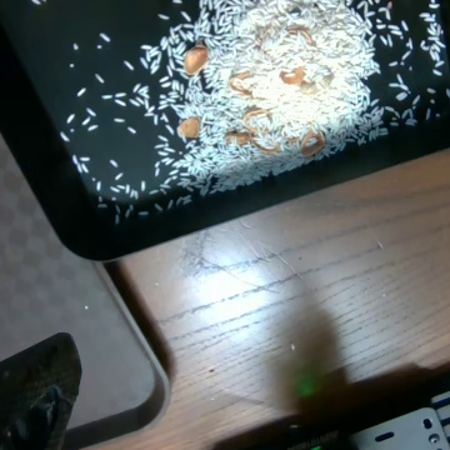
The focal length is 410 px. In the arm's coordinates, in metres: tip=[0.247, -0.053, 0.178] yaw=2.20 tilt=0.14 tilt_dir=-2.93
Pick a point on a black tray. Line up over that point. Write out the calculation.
Black tray: at (6, 38)
Spot straight below the gripper: (259, 200)
Error right in the image ≈ -0.148 m
Error up in the image ≈ 0.095 m
Image right, in the arm's axes = (cos(yaw), sin(yaw)) = (cos(2.20), sin(2.20)) = (-0.589, 0.808)
Image up, in the arm's axes = (-sin(yaw), cos(yaw)) = (-0.808, -0.589)
Move = error right × image right + error up × image up = -0.148 × (-0.589, 0.808) + 0.095 × (-0.808, -0.589) = (0.010, -0.176) m
Goal = tip + move = (0.247, -0.053) + (0.010, -0.176) = (0.257, -0.229) m
Distance to move = √(0.010² + (-0.176)²) = 0.176 m
Lined up before moving (within 0.02 m)? 0.176 ≥ 0.02, so no
